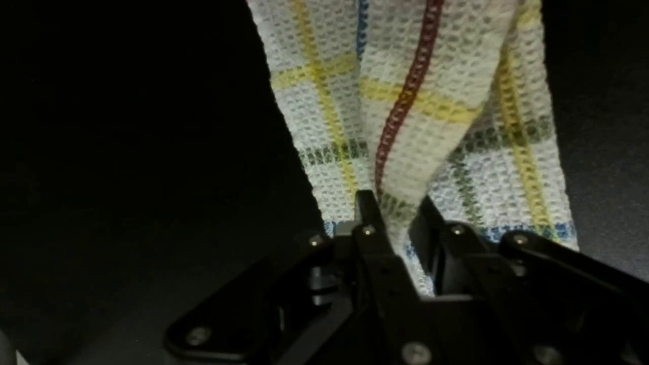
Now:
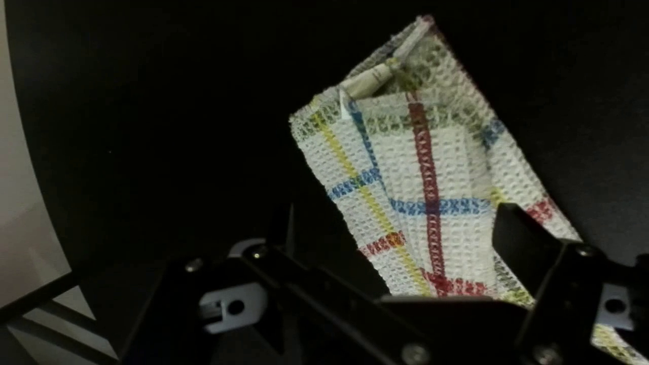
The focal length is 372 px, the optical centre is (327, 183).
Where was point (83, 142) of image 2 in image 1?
out of view
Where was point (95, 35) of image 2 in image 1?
out of view
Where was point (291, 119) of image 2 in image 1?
out of view
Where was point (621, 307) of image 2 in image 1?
on the gripper
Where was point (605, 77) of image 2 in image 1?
out of view
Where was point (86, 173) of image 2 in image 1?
out of view
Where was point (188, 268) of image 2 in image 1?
on the gripper
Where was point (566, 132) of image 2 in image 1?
out of view
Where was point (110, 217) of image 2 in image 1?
out of view
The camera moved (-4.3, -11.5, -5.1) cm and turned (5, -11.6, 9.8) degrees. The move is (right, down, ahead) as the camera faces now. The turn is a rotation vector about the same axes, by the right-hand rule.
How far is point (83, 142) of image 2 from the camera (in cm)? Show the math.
In image 1: out of view, so can't triangulate
Depth ≈ 38.7 cm
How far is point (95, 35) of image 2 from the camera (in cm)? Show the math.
In image 1: out of view, so can't triangulate
Depth ≈ 31.0 cm
